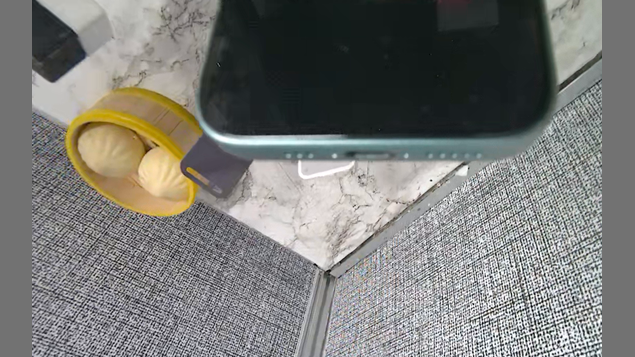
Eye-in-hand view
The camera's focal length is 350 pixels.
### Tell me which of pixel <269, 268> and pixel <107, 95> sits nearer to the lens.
pixel <107, 95>

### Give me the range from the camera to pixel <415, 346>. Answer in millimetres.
442

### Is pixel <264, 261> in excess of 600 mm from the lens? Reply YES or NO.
YES.

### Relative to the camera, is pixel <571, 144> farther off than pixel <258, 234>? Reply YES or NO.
NO.

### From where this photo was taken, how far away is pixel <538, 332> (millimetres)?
302

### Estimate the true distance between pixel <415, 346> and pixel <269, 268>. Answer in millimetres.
345

